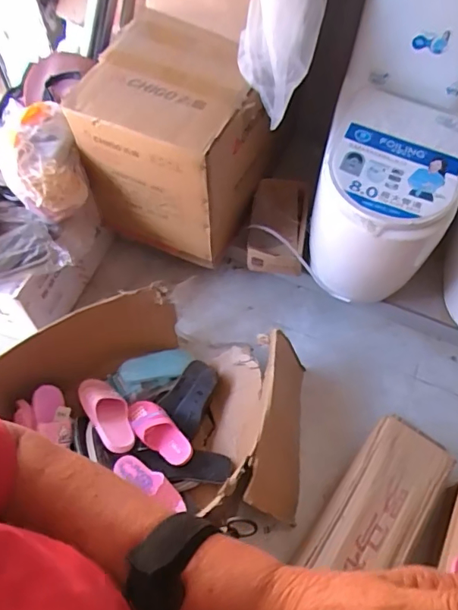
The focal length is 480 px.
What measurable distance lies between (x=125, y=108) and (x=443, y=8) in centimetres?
86.3

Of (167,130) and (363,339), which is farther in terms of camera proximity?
(363,339)

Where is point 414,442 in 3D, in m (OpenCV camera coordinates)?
(0.477, 0.354, 1.199)

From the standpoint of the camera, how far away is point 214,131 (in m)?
1.169

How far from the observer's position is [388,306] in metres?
1.528

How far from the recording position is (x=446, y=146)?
4.356ft

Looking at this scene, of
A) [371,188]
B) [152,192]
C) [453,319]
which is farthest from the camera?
[453,319]

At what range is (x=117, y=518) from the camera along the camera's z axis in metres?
0.278

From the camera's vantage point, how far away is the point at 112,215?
1494 mm

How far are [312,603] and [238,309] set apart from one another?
54.01 inches

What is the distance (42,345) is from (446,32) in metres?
1.363

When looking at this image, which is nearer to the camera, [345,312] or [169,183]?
[169,183]

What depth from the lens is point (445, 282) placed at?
1.404 metres

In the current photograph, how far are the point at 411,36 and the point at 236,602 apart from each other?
1.463 metres

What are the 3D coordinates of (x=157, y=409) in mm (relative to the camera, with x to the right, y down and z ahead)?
(-192, 282, 1307)

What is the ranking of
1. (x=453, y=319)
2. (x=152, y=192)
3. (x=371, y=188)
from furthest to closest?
(x=453, y=319), (x=152, y=192), (x=371, y=188)

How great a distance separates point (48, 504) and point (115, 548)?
0.163 ft

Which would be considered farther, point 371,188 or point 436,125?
point 436,125

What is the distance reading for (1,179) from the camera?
1333 mm

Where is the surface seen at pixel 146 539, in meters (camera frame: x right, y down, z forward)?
(-0.045, 0.129, 0.265)

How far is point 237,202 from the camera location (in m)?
1.475

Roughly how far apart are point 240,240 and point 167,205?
1.130 feet

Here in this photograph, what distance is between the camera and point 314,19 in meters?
1.230
